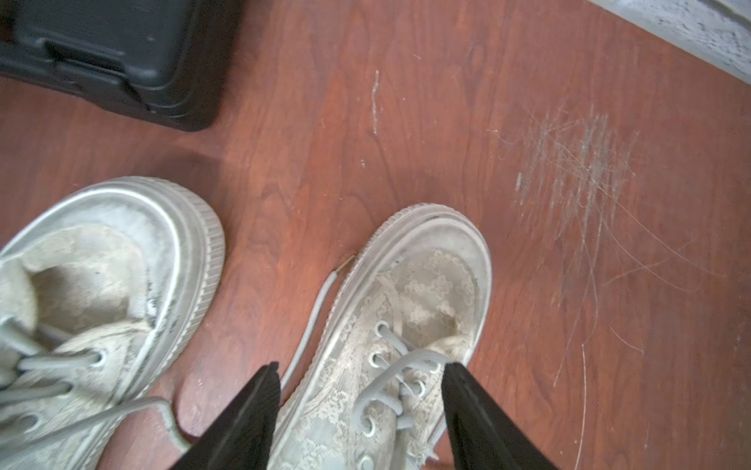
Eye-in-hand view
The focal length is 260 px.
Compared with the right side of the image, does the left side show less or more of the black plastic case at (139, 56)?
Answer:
more
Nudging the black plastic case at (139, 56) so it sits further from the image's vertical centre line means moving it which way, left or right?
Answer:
left
